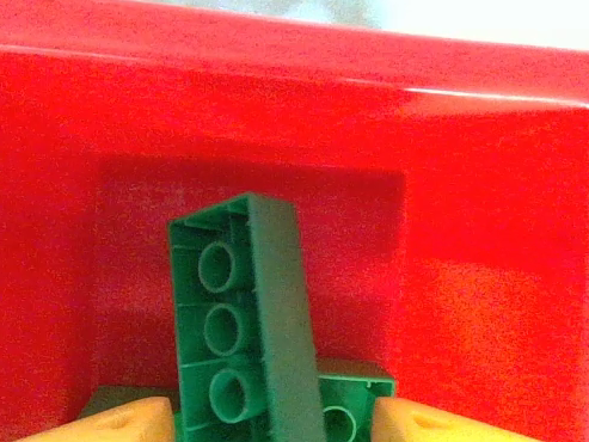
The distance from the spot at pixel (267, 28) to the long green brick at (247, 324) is 7 centimeters.
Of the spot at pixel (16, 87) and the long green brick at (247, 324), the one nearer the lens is the spot at pixel (16, 87).
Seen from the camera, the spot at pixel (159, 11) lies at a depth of 7 centimeters.
